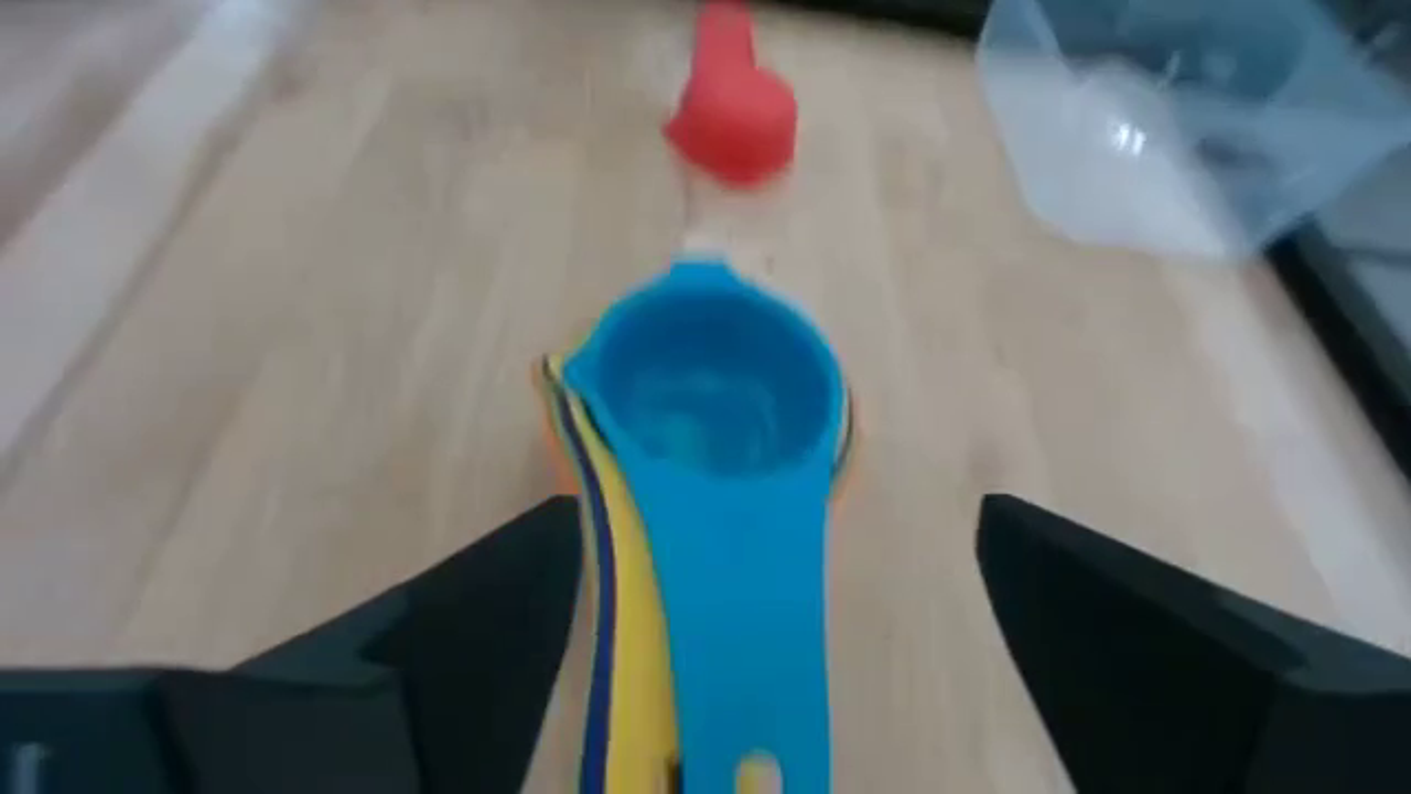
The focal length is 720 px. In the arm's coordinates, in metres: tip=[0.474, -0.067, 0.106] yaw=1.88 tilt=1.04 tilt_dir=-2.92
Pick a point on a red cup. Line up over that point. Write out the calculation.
Red cup: pixel (730, 111)
Going straight down, the gripper lands at: (727, 626)
Offset right in the picture: about 0.008 m
Offset up in the picture: about 0.239 m
Picture right, in the arm's axes = (cos(yaw), sin(yaw)) = (cos(1.88), sin(1.88)) = (-0.304, 0.953)
Picture up, in the arm's axes = (-sin(yaw), cos(yaw)) = (-0.953, -0.304)
Move = offset right * picture right + offset up * picture up = 0.008 * (-0.304, 0.953) + 0.239 * (-0.953, -0.304) = (-0.230, -0.065) m
Goal = tip + move = (0.474, -0.067) + (-0.230, -0.065) = (0.244, -0.132) m
Distance to move = sqrt((-0.230)^2 + (-0.065)^2) = 0.239 m
Lined up before moving (within 0.02 m)? 0.239 >= 0.02, so no
